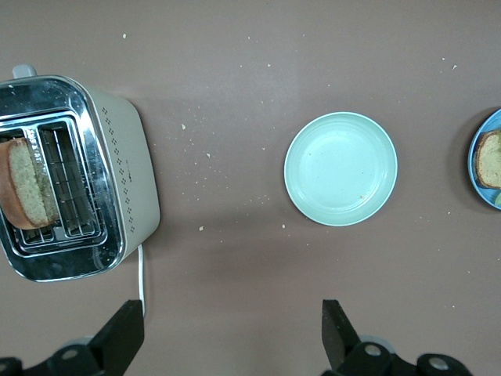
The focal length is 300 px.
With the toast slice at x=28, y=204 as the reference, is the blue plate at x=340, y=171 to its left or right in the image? Right
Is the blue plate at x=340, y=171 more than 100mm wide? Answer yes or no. Yes
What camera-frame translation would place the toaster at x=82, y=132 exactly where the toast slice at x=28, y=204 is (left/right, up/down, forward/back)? 50mm left; 83mm down; 19mm back
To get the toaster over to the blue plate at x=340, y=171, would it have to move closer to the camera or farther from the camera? Farther
